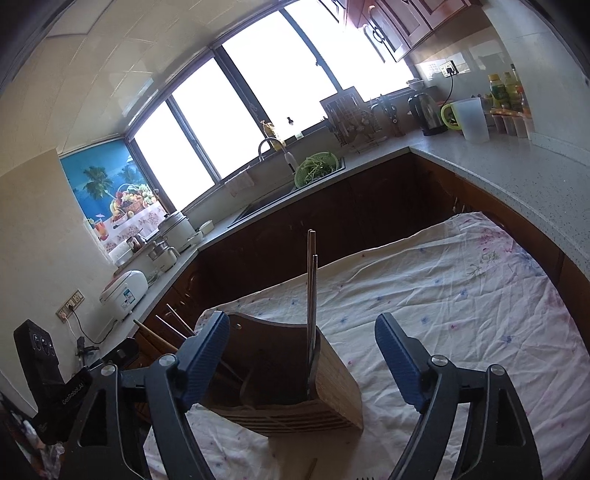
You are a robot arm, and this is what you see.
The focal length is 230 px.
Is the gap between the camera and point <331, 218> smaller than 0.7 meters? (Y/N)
N.
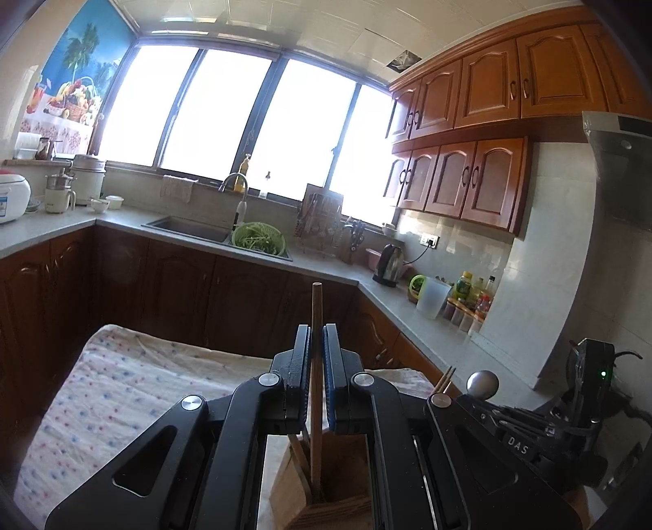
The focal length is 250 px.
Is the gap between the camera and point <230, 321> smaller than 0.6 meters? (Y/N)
N.
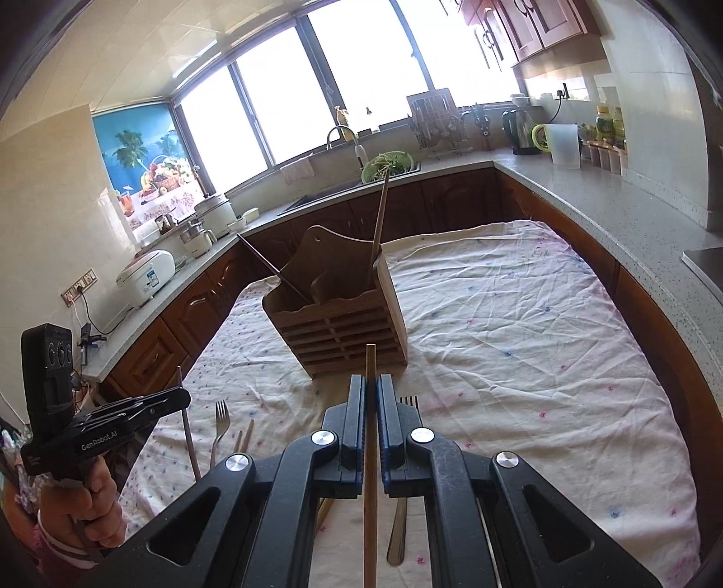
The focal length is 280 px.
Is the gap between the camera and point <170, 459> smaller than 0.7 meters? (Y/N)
Y.
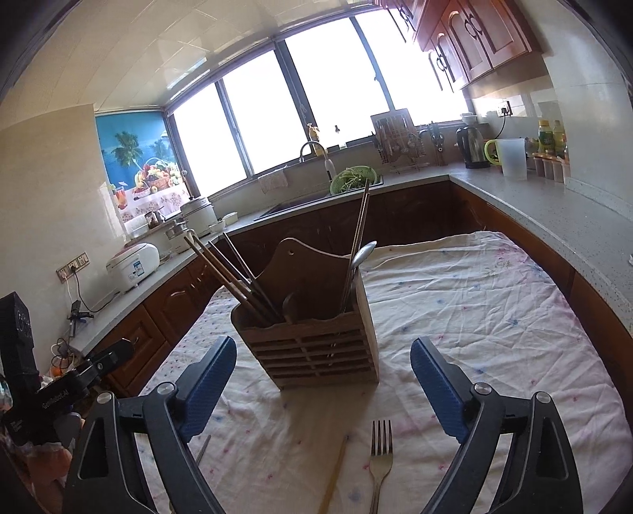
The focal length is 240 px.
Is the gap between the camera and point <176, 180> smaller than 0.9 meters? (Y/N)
N.
